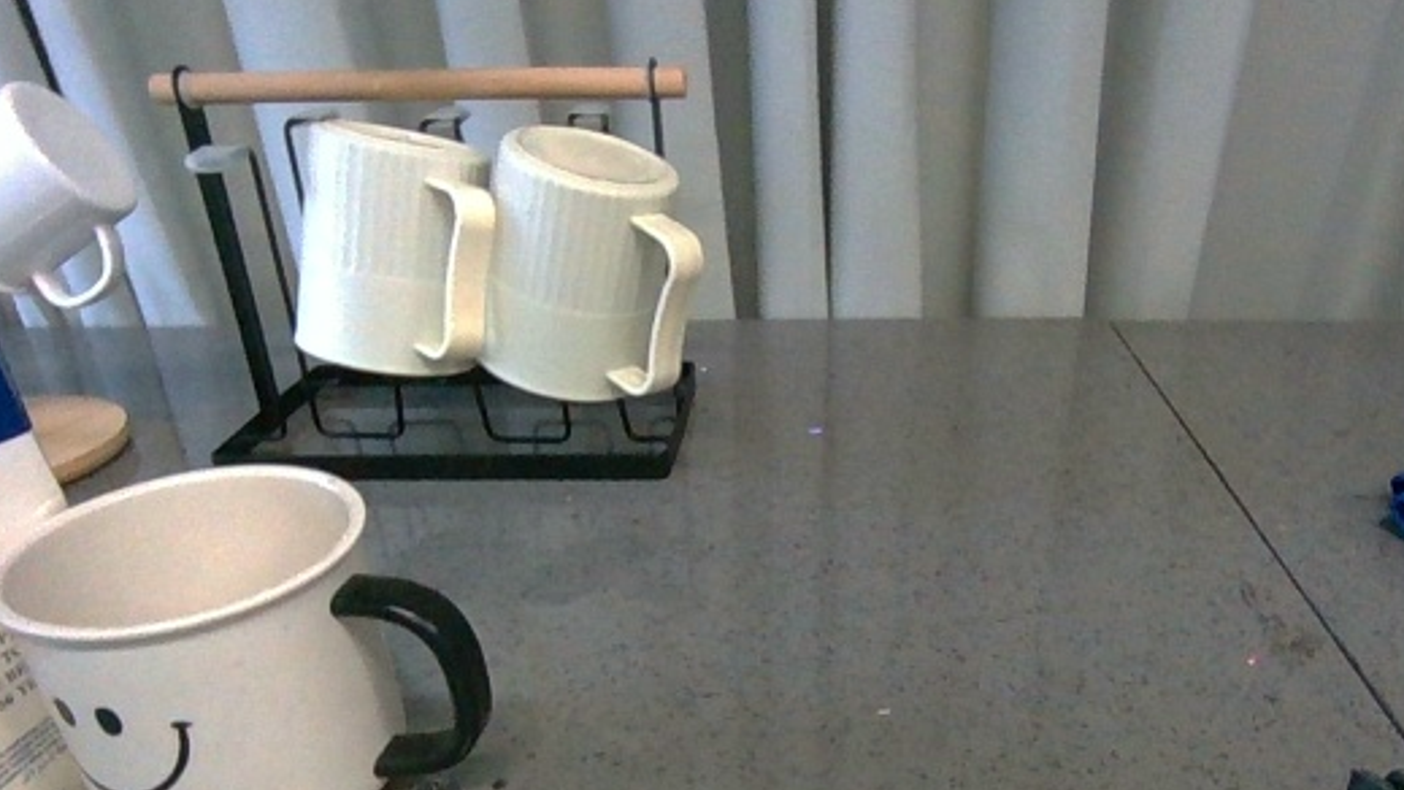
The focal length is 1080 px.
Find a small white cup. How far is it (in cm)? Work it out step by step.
Position in the image: (596, 274)
Opposite edges: (585, 401), (605, 137)
Apparent span = √((605 − 585)² + (401 − 137)²) = 265 px
Real span ≈ 11.4 cm
Distance = focal length × real span / apparent span = 1080 × 11.4 / 265 = 46.5 cm
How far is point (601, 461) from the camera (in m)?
0.521
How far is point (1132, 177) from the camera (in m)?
0.695
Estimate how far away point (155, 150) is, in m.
0.699
